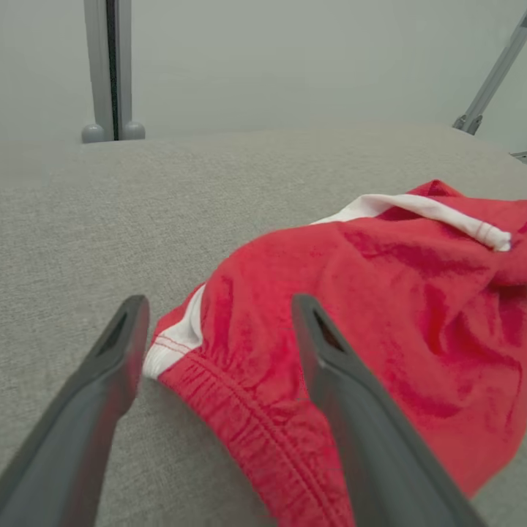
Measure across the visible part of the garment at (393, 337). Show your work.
Physical size ≈ 13.9 cm
Edges: (294, 227), (506, 463)
Size in pixels = √((506 − 294)² + (463 − 227)²) = 317 px
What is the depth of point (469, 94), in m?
0.984
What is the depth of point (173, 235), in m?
0.244
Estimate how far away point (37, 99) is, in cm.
55.9
